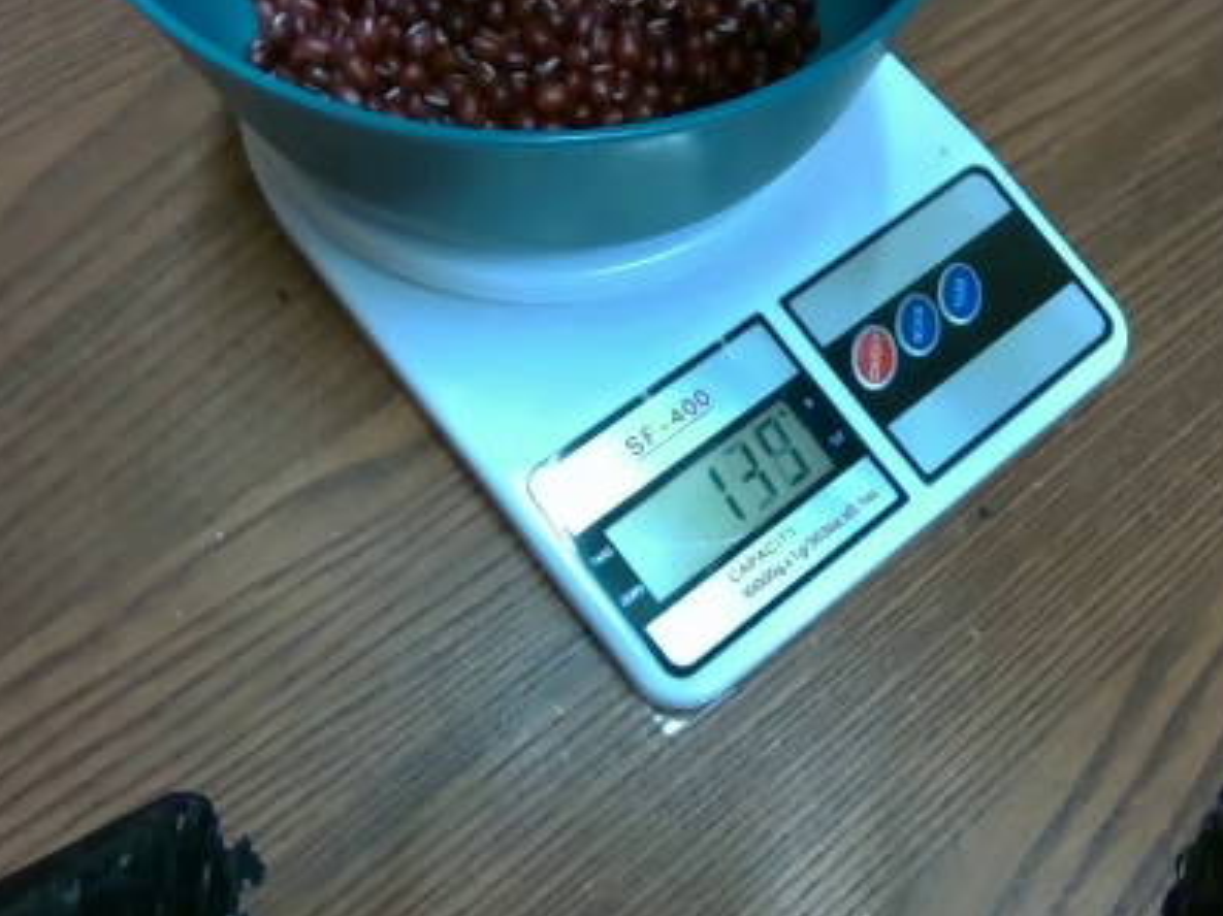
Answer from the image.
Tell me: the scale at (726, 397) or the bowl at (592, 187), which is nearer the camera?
bowl
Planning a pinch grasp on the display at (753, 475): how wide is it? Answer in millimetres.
21
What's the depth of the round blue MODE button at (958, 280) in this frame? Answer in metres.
0.246
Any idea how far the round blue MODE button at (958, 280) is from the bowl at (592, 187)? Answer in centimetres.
11.0
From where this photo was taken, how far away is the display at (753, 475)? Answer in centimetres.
22.6
